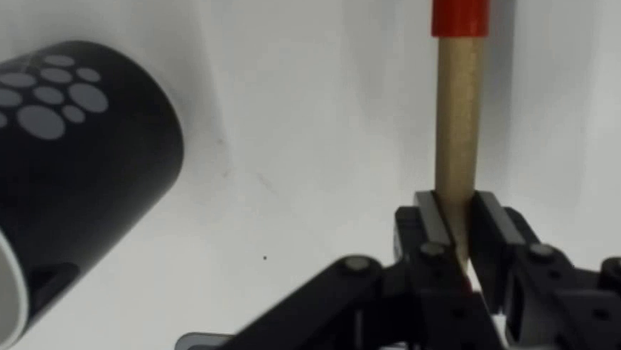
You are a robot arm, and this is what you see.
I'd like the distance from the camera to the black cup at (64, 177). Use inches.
6.8 inches
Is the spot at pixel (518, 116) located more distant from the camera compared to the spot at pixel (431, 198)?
yep
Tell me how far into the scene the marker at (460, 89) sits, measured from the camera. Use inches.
5.9 inches
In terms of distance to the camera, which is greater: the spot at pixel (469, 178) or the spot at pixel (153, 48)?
the spot at pixel (153, 48)
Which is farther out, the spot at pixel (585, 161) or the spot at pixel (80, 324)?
the spot at pixel (80, 324)
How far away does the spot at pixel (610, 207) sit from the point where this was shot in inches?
7.9 inches
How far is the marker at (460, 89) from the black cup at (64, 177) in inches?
5.0 inches
